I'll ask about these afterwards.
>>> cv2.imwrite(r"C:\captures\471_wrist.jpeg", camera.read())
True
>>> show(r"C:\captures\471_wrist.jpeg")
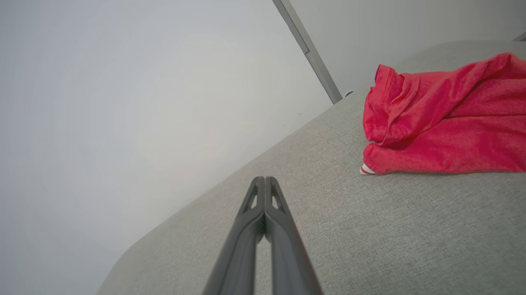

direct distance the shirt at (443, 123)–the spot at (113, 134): 85.0 centimeters
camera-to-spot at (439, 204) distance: 17.2 centimeters
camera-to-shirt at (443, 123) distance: 18.8 centimeters
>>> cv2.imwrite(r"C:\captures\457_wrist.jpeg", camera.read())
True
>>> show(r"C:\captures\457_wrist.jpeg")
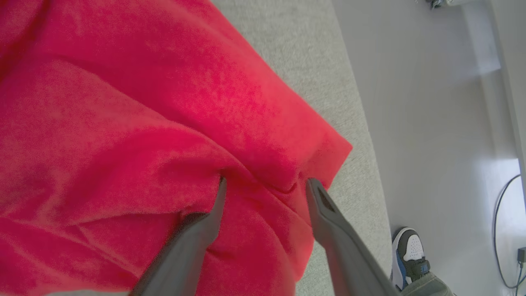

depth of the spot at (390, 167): 59.6 centimeters
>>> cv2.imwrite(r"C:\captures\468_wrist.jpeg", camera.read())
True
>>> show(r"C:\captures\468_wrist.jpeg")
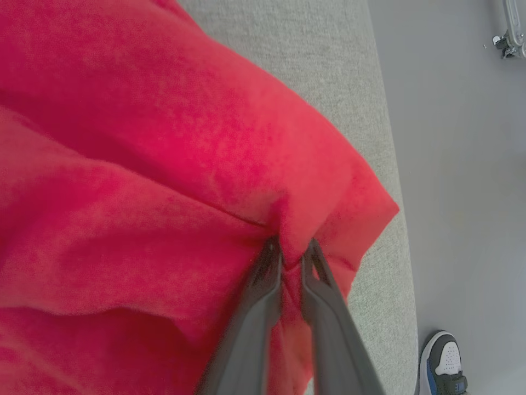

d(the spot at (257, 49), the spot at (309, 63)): 3.3 centimeters
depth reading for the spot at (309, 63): 17.2 centimeters
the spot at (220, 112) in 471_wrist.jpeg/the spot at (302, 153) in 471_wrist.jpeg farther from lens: the spot at (220, 112) in 471_wrist.jpeg
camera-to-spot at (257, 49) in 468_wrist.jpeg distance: 16.1 centimeters
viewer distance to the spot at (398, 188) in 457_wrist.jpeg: 61.5 centimeters
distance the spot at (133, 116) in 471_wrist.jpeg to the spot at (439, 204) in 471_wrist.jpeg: 77.6 centimeters
